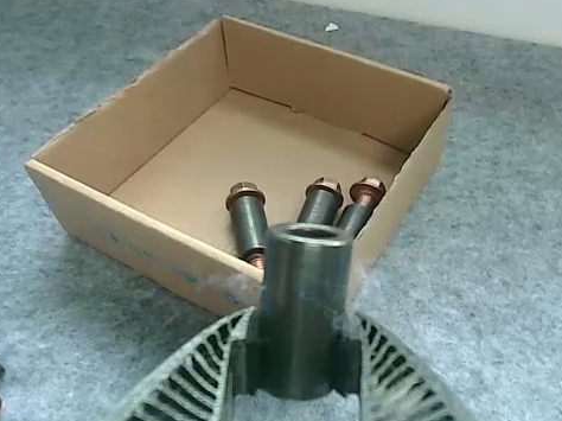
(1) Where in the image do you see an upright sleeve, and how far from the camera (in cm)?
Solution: x=304, y=274, 10.5 cm
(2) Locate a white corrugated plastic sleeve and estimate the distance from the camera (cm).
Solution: not in this picture
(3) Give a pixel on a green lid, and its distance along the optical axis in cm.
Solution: no green lid in this image
